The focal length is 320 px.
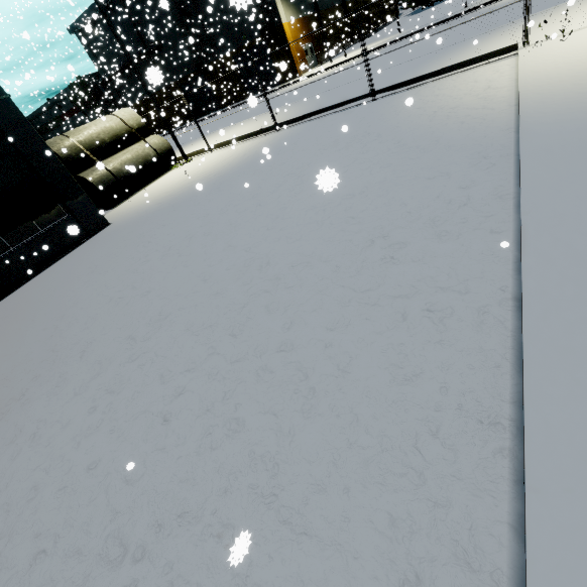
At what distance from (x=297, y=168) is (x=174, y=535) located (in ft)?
31.1

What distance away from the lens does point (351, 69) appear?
1041 inches

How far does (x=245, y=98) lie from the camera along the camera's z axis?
1646 inches

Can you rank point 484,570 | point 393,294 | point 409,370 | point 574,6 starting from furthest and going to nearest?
point 574,6
point 393,294
point 409,370
point 484,570

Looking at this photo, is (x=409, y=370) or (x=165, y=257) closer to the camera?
(x=409, y=370)

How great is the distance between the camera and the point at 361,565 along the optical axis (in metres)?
2.21

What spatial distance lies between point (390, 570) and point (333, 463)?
82 centimetres

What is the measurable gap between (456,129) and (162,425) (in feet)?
28.4

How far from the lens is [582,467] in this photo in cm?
204

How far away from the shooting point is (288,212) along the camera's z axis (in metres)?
7.62

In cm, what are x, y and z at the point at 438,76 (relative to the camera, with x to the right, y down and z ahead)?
(586, -879, 1305)

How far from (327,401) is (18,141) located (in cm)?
1439

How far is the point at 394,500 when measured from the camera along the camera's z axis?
241 cm

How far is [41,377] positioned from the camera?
5.94m

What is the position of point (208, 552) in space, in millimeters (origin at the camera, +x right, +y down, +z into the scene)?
(-699, 2124, 2642)

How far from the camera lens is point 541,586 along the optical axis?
1732mm

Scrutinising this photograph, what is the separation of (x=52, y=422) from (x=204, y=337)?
2484mm

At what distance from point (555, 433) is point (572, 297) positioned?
4.77ft

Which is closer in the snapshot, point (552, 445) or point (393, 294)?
point (552, 445)

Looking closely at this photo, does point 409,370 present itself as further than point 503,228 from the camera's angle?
No

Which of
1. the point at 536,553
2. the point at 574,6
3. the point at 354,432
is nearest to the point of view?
the point at 536,553

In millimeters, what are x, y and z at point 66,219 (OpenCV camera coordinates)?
(-8948, -2917, 12875)

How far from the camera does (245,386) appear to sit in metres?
3.87
